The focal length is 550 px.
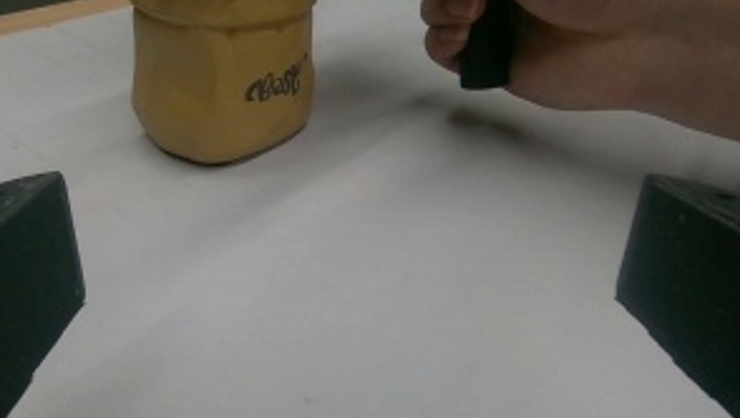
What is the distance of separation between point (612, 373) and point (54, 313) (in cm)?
15.6

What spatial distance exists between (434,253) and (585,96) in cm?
10.5

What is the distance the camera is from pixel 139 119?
236 millimetres

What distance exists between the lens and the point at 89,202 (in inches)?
8.09

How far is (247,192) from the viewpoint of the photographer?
0.223m

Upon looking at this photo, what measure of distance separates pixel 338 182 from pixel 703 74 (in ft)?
0.486

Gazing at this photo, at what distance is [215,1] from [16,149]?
0.380 feet

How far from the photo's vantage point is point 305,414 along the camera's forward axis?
145 millimetres

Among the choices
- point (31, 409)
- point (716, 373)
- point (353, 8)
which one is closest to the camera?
point (716, 373)

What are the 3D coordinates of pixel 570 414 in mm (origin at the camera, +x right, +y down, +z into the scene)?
(55, 57, 155)

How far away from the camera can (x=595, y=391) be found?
0.535 feet

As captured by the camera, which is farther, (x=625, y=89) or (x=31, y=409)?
(x=625, y=89)

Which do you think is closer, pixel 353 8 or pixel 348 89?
pixel 348 89

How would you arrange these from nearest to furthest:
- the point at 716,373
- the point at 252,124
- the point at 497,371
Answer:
the point at 716,373, the point at 497,371, the point at 252,124

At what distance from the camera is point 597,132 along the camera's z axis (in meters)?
0.301

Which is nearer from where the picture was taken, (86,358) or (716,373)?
(716,373)

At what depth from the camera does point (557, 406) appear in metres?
0.157

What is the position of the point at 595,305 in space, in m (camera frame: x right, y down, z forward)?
(0.076, 0.033, 0.193)

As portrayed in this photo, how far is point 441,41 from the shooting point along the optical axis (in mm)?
258

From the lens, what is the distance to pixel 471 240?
0.214m

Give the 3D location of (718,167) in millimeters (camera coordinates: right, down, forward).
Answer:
(171, -20, 285)

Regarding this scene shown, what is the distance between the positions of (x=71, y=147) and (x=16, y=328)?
198mm
